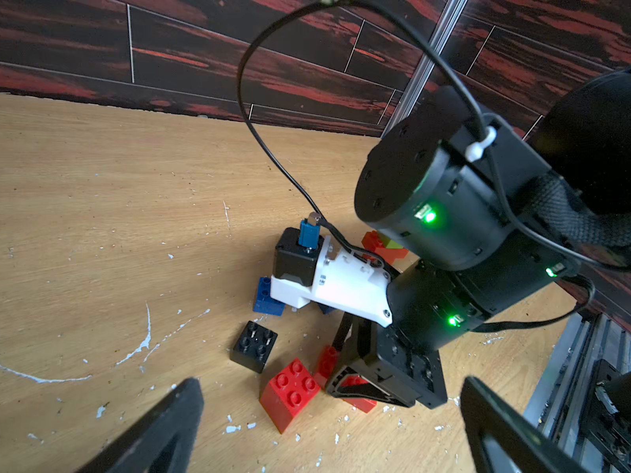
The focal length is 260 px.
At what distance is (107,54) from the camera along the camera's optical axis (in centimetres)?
43.6

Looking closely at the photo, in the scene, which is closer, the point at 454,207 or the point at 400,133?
the point at 454,207

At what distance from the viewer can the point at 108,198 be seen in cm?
33.0

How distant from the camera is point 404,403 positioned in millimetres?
185

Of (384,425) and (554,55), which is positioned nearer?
(384,425)

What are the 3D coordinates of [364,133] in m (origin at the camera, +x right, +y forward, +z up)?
(0.162, 0.866, 0.314)

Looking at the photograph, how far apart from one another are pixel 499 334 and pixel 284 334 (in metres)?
0.352

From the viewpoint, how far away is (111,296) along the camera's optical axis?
251 mm

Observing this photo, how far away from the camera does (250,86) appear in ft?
1.906

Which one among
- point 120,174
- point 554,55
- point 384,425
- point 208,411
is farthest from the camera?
point 554,55

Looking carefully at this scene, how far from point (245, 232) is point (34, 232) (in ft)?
0.672

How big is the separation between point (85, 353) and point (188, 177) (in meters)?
0.258

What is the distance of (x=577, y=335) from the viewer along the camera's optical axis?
0.496 m

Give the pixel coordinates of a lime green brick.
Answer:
(394, 245)

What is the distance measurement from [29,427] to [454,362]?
0.401 m

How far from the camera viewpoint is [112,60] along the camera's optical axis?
443 millimetres

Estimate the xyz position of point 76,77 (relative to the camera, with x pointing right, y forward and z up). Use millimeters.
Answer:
(-378, 435, 236)

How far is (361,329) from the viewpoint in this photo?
0.198 m
